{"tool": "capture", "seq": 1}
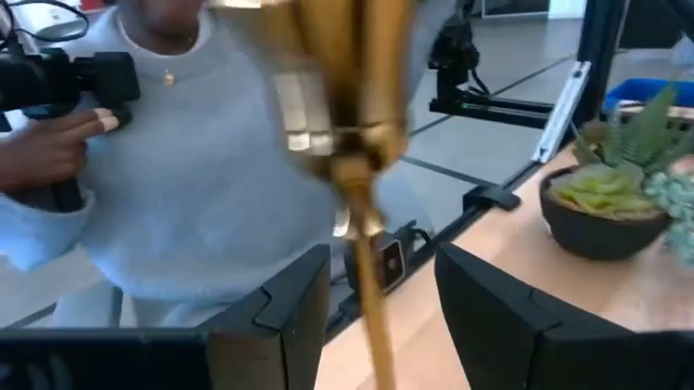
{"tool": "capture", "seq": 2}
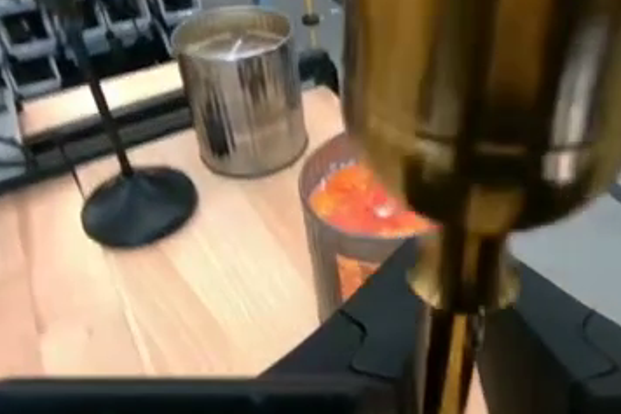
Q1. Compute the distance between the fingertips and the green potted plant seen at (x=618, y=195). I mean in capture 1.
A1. 27.1 cm

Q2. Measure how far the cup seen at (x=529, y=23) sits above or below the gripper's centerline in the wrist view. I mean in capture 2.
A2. up 5.0 cm

